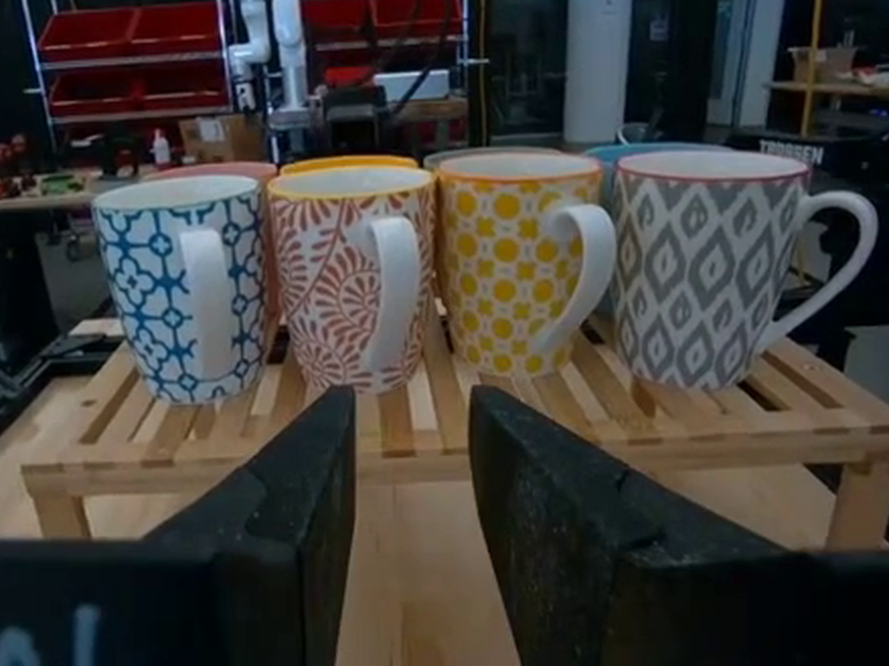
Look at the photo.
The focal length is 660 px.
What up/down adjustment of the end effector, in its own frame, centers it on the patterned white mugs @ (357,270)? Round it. Down 3cm.
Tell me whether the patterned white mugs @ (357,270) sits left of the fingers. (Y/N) Y.
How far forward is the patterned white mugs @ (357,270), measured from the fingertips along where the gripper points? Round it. 19cm.
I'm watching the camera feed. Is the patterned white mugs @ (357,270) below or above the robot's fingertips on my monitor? Above.
